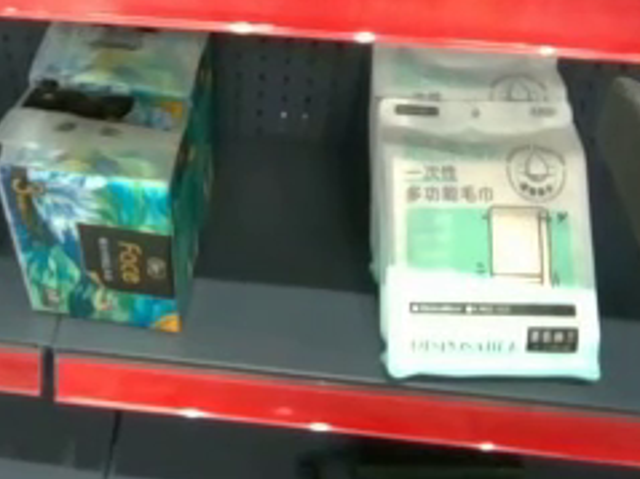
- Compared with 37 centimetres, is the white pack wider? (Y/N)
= N
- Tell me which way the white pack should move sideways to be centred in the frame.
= left
